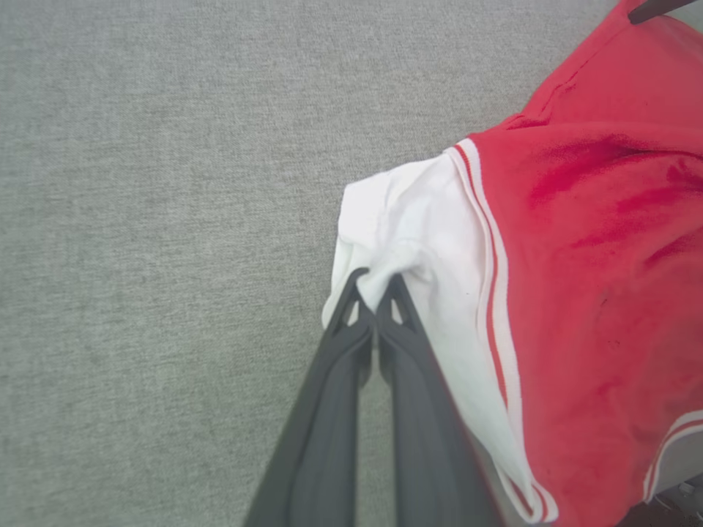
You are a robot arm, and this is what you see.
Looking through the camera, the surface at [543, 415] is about 6.1 inches away.
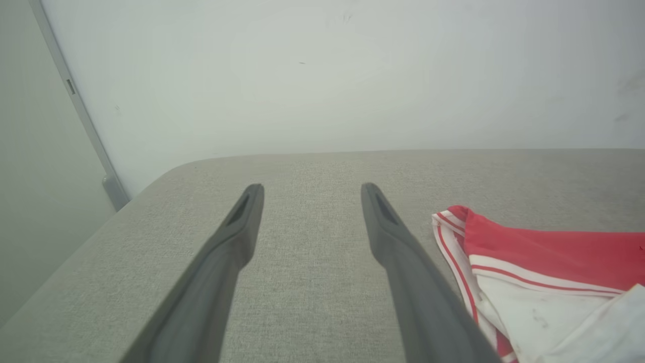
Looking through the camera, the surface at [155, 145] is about 27.4 inches away.
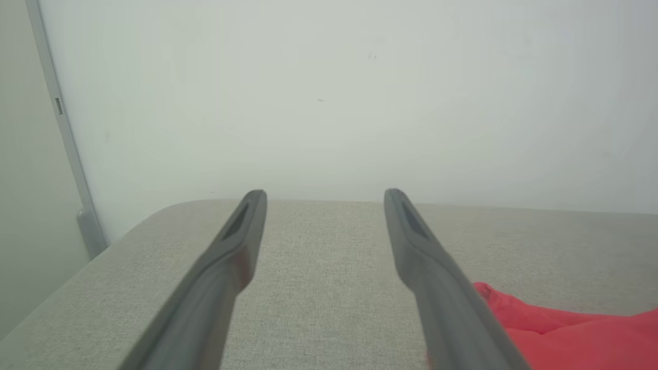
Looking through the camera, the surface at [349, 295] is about 12.5 inches away.
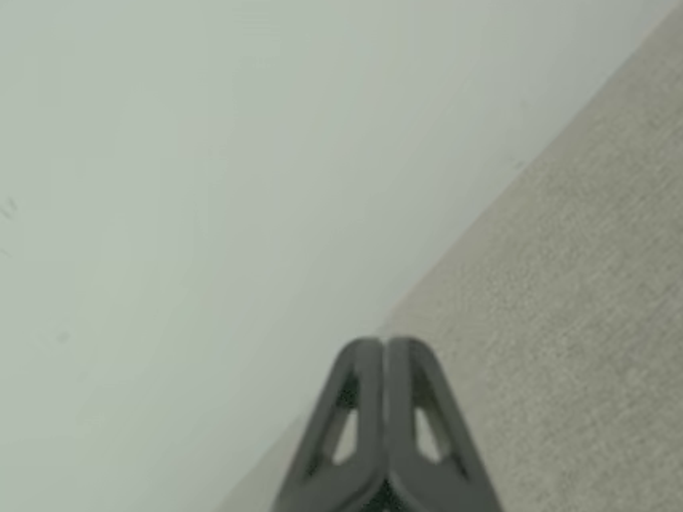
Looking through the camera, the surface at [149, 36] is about 22.6 inches away.
